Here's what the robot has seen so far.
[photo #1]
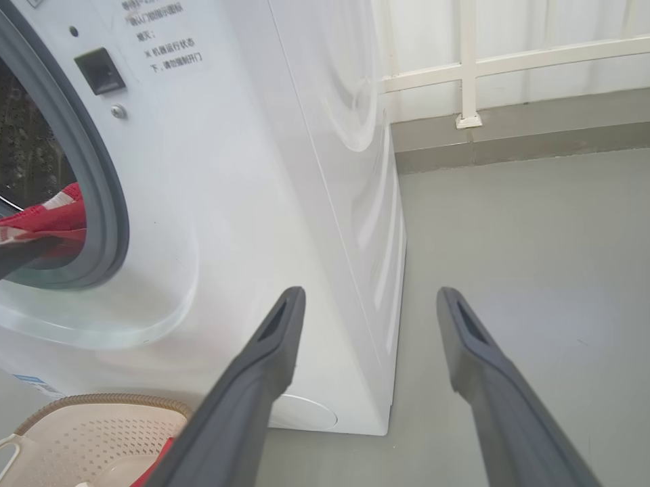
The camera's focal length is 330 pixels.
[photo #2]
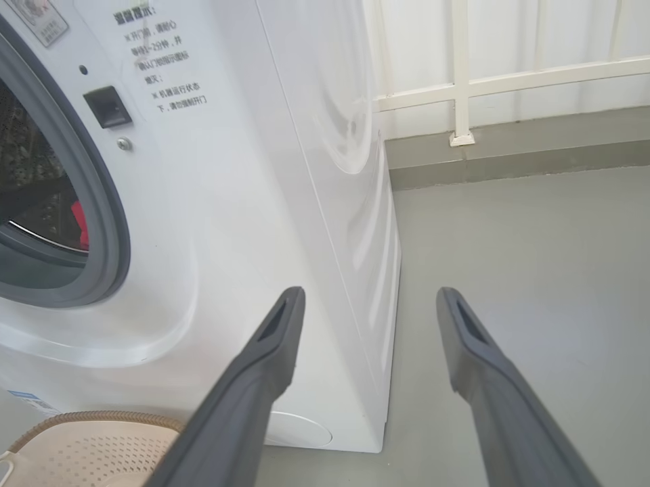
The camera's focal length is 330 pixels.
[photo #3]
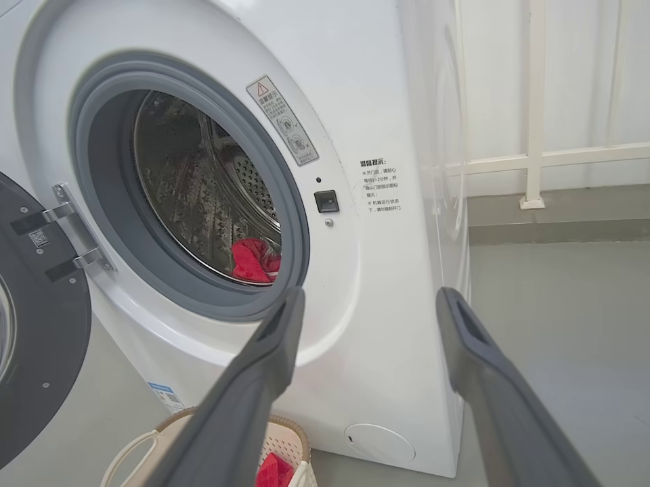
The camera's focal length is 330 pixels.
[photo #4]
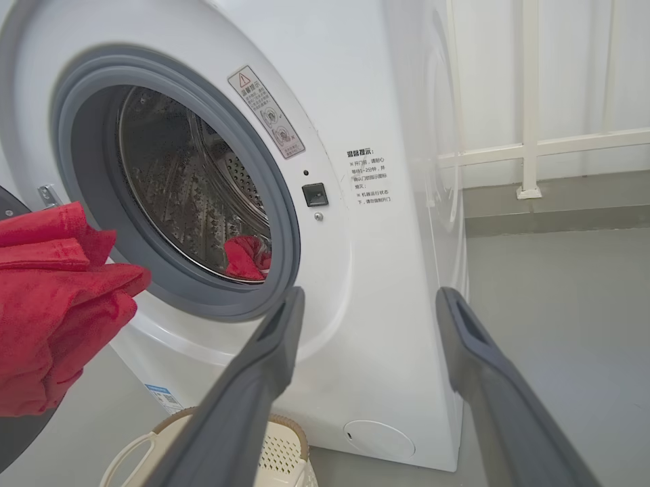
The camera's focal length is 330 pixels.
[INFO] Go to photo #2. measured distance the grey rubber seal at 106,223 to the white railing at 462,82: 33.6 inches
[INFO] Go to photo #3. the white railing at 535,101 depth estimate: 32.1 inches
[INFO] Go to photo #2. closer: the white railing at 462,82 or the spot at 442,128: the white railing at 462,82
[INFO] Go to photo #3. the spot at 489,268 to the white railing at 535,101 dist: 18.3 inches
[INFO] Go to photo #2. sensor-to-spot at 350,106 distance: 13.8 inches
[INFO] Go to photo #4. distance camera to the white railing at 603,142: 31.8 inches
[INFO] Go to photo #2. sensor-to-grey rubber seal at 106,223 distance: 10.2 inches
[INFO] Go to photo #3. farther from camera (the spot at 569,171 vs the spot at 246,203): the spot at 569,171
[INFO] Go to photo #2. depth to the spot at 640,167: 29.4 inches
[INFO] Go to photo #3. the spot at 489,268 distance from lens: 34.8 inches
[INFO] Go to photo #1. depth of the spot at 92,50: 7.2 inches
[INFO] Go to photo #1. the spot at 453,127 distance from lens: 36.0 inches
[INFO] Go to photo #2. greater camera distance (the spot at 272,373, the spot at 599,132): the spot at 599,132
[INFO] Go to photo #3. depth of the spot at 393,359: 14.0 inches
